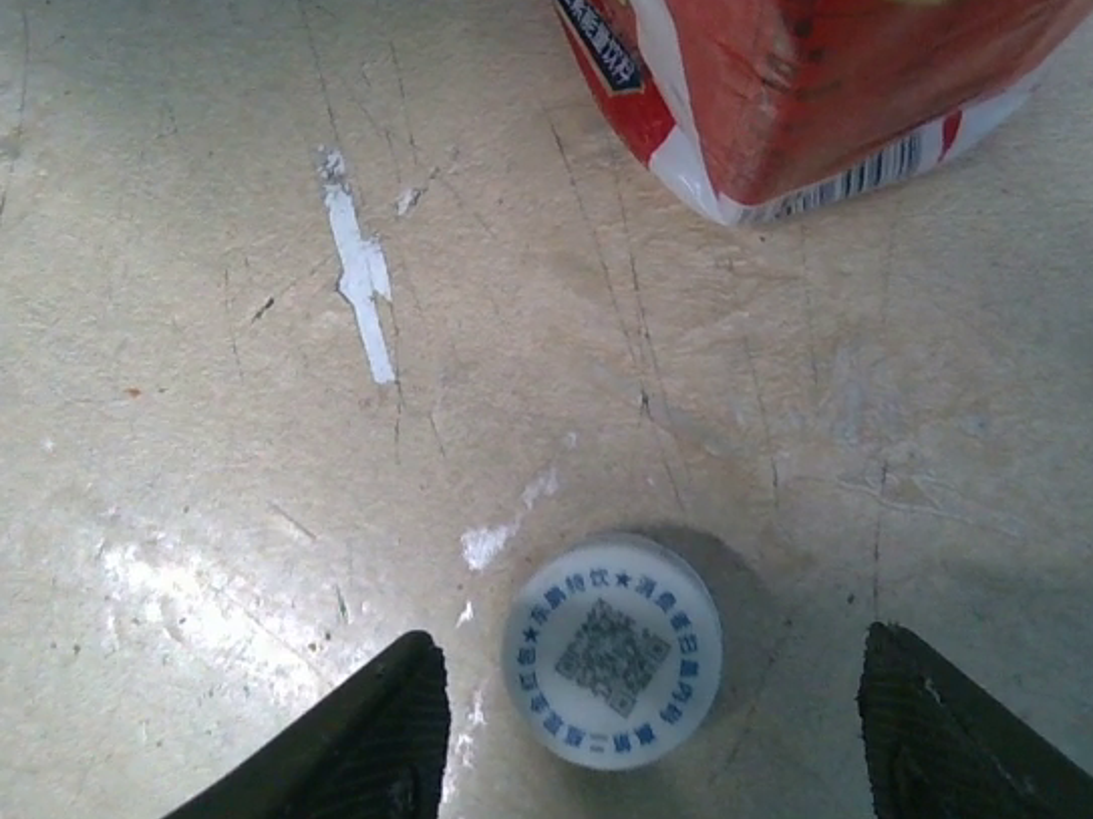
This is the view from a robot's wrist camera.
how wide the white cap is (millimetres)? 29
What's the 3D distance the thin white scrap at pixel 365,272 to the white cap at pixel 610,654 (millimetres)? 68
